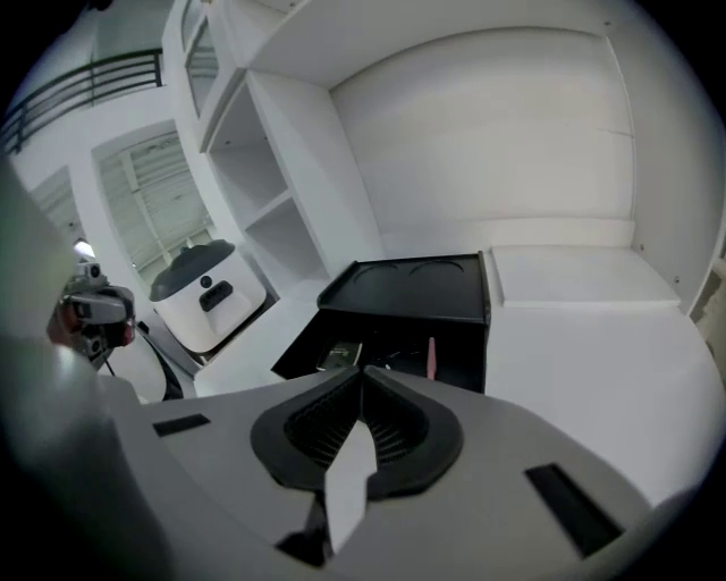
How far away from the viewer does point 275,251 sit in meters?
0.492

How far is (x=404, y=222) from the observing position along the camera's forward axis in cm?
43.4

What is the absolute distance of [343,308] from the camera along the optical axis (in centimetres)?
25.4

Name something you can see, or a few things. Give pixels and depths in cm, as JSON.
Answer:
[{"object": "compact", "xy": [338, 356], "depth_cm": 23.0}, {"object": "stick", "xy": [432, 354], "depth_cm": 19.3}]

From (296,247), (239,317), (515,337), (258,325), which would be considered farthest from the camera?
(239,317)

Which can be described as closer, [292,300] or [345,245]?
[345,245]

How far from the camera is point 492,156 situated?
0.819 feet

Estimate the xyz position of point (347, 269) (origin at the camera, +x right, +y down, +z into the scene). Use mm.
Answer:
(-31, -32, 336)

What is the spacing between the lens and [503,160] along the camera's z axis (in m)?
0.244

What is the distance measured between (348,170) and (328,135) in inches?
3.67

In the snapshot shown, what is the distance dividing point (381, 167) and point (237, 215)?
1.319ft

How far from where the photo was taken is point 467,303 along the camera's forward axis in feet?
0.570

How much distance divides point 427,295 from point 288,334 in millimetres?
301

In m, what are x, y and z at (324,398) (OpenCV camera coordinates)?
(-0.018, 0.052, 0.070)

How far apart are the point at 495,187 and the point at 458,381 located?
38.1 centimetres

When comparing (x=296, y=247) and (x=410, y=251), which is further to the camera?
(x=296, y=247)

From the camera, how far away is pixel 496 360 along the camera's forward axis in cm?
16.8

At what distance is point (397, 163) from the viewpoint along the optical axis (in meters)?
0.354
